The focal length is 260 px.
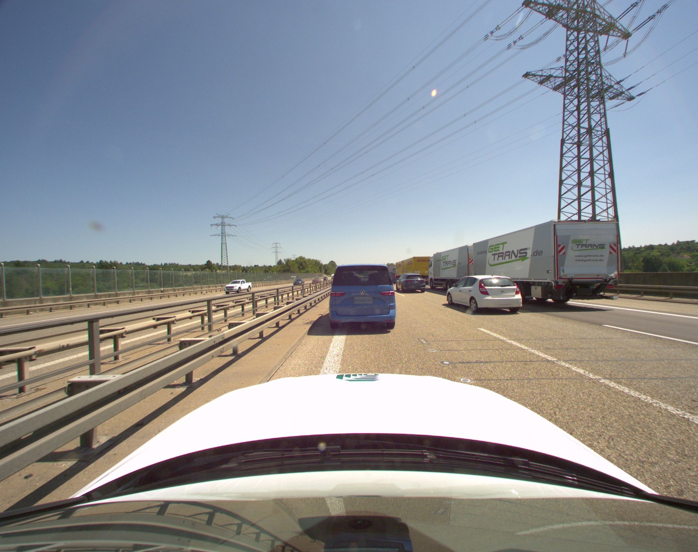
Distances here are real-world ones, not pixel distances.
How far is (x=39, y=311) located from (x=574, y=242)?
33.7 m

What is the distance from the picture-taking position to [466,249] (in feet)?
61.6

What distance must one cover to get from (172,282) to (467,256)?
3492 centimetres

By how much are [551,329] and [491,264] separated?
932 cm

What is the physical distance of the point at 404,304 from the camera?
13.5 meters

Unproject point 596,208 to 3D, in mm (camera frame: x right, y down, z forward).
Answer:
(39885, -10648, 42962)

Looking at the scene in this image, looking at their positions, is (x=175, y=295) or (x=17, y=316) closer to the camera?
(x=17, y=316)

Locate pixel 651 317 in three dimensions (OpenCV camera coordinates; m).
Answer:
(9.80, 1.38, 8.59)

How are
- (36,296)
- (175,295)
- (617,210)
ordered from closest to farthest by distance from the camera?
(36,296)
(175,295)
(617,210)

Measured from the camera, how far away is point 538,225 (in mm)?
11516

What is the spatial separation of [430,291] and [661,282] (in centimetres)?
1368

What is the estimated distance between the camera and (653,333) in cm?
627

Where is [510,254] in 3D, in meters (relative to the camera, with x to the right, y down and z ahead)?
(8.19, -1.04, 13.65)

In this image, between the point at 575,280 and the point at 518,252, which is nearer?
the point at 575,280

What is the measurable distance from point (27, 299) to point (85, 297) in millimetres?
3866

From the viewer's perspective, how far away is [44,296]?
1976 cm

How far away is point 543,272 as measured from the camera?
1128cm

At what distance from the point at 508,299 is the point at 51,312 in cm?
2989

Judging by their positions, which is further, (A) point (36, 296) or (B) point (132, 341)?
(A) point (36, 296)

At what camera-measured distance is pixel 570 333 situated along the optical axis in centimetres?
652

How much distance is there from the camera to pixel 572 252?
10572mm

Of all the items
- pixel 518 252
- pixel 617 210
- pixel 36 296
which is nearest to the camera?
pixel 518 252

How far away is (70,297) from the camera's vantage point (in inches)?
848
